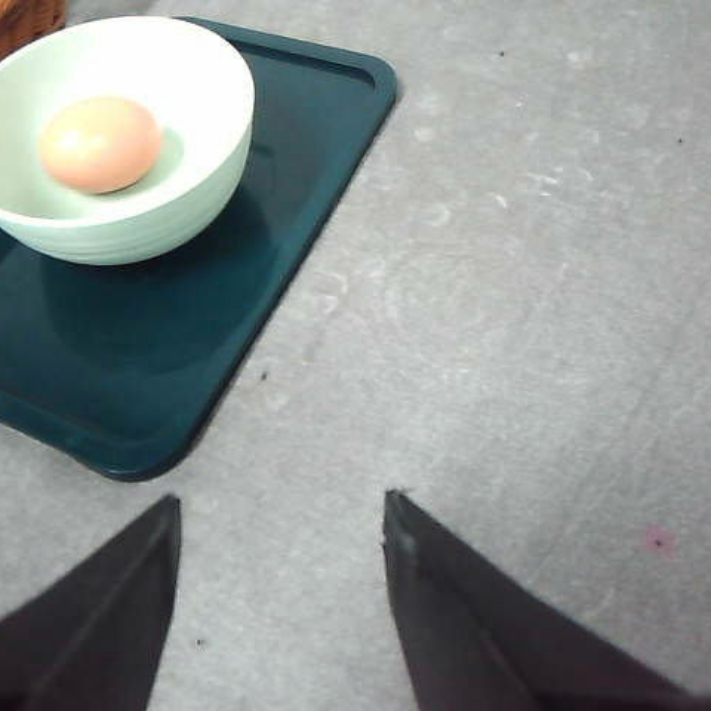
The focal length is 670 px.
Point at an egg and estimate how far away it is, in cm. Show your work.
Pixel: (99, 144)
Edge pixels: (48, 171), (152, 118)
Apparent size = √((152 − 48)² + (171 − 118)²) = 117 px
Physical size ≈ 5.5 cm
Depth = focal length × physical size / apparent size = 670 × 5.5 / 117 = 31.5 cm
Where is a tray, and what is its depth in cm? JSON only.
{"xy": [107, 362], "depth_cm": 29.2}
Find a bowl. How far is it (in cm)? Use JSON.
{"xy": [169, 65], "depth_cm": 32.5}
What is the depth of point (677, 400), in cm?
26.3
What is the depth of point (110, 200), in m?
0.330
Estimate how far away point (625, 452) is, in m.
0.254
